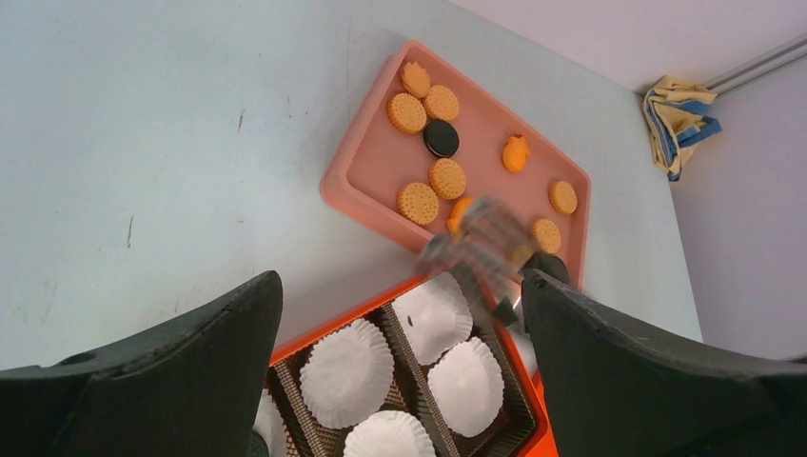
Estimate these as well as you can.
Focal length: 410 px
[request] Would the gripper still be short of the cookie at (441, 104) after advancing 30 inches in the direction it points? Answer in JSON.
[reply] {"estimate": false}
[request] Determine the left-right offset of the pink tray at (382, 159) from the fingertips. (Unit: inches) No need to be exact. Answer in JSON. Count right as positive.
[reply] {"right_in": -1}
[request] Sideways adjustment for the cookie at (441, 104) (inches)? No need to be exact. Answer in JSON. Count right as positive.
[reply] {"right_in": 2}
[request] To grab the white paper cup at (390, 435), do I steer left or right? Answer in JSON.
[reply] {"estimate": "left"}
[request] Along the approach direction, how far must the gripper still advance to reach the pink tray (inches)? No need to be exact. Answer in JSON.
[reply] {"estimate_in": 10}
